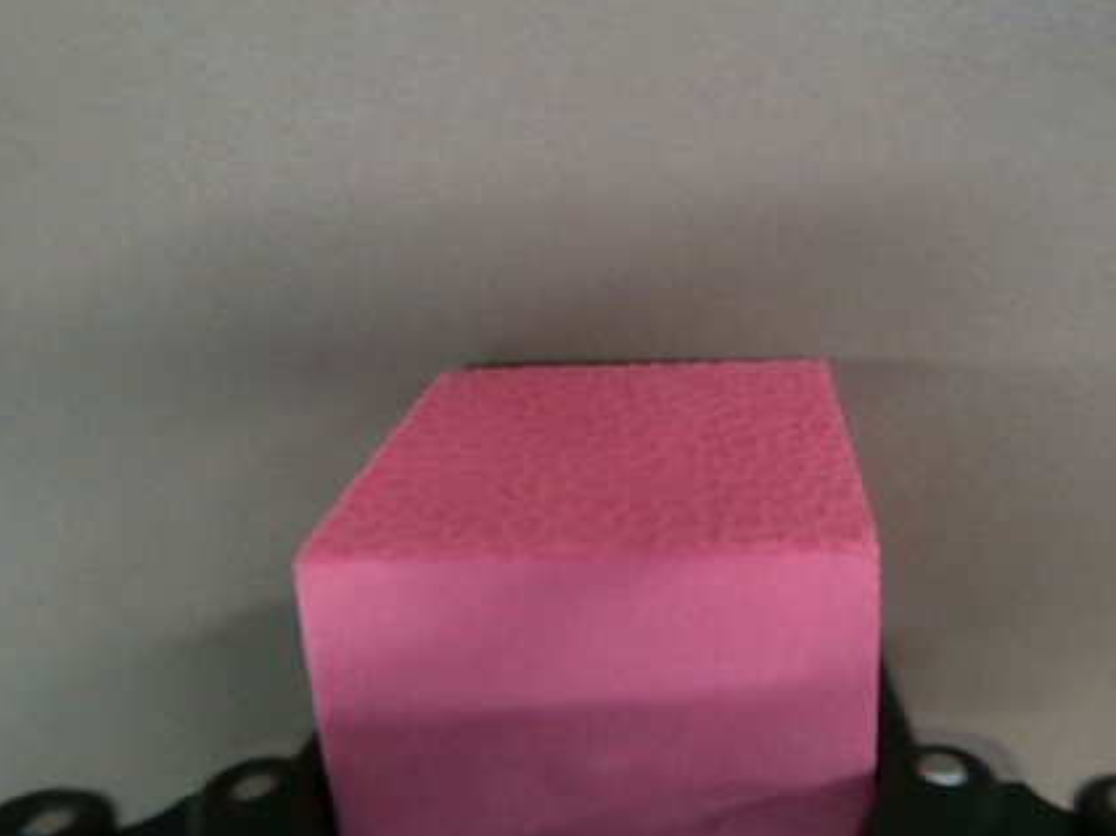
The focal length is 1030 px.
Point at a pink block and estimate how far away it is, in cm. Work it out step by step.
Location: (591, 599)
Opposite edges: (305, 642), (876, 642)
Apparent span = 876 − 305 = 571 px
Real span ≈ 6.0 cm
Depth = focal length × real span / apparent span = 1030 × 6.0 / 571 = 10.8 cm
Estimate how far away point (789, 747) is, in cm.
10.9
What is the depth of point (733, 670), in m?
0.107
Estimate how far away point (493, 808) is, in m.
0.111
